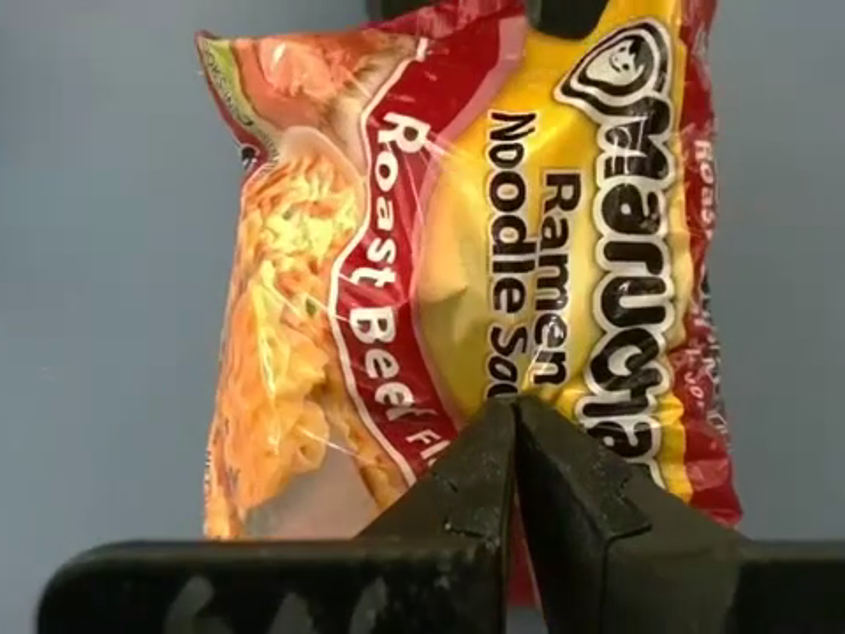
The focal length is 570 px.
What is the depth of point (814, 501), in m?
0.12
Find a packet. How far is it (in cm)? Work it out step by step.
Pixel: (479, 199)
Edges: (233, 274), (703, 258)
Span in the image = sqrt((703 - 233)**2 + (274 - 258)**2) = 470 px
Real span ~ 8.3 cm
Depth = focal length * real span / span in the image = 570 * 8.3 / 470 = 10.1 cm
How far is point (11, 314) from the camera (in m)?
0.15
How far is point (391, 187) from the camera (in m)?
0.10
